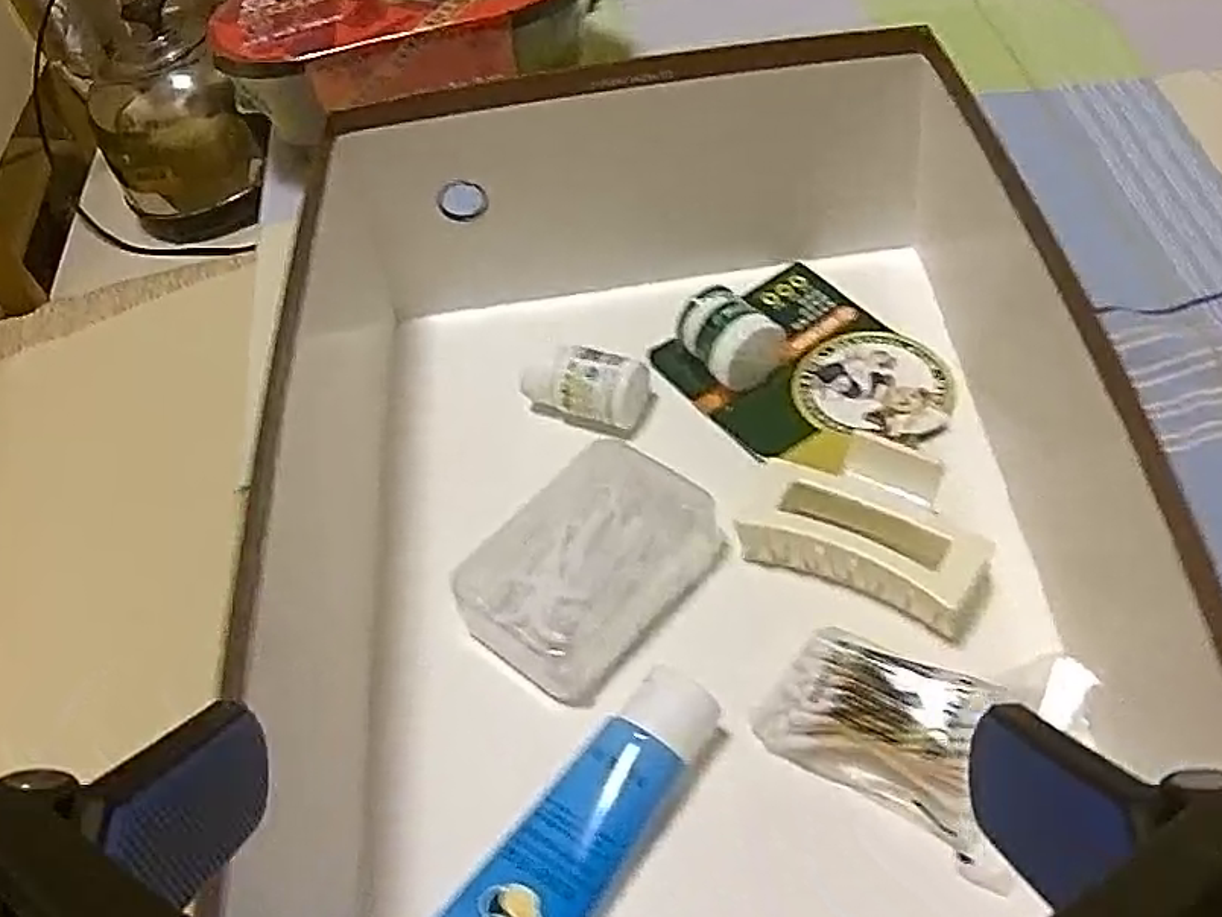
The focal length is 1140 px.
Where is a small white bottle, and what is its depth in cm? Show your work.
Location: (588, 385)
Opposite edges: (523, 369), (652, 405)
Span in pixels = sqrt((652 - 523)^2 + (405 - 369)^2) = 134 px
Actual span ≈ 5.3 cm
Depth = focal length * actual span / span in pixels = 1140 * 5.3 / 134 = 45.1 cm
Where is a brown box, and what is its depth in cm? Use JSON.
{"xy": [1146, 446], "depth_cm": 27.8}
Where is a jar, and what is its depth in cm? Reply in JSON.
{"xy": [730, 339], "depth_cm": 43.6}
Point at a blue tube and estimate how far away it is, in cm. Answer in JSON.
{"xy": [561, 870], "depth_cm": 31.7}
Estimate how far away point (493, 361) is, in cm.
48.4
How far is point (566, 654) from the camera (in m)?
0.364
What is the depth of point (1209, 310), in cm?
45.1
